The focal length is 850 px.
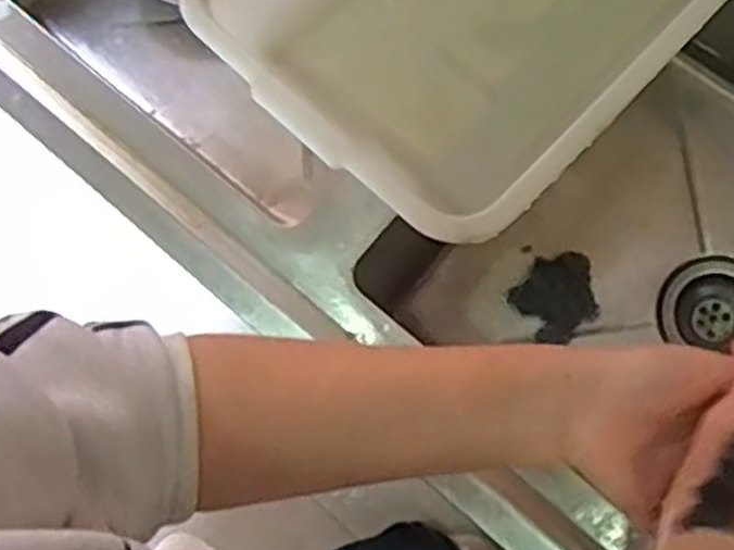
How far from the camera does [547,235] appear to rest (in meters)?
0.80

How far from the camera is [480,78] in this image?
26.66 inches

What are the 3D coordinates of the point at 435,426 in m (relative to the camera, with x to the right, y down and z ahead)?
(0.035, 0.070, 0.408)

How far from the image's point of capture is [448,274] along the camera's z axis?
795 millimetres

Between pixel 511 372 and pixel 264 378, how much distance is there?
0.11 m

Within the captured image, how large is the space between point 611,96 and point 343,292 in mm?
245

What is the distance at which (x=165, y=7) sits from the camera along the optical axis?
920 millimetres

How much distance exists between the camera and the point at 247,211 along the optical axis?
680 millimetres

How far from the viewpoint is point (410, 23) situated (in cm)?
67.5

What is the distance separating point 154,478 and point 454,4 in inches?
17.71

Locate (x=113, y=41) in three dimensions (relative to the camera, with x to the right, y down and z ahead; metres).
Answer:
(-0.259, -0.248, 0.929)

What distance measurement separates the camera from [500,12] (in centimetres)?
66.4

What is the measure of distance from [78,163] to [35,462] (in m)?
0.45

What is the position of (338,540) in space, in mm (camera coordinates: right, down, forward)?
(-30, 371, 1270)

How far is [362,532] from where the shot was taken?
4.168 ft

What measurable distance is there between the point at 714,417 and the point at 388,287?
0.44 meters

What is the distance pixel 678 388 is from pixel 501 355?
0.287 feet

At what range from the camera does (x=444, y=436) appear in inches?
16.11
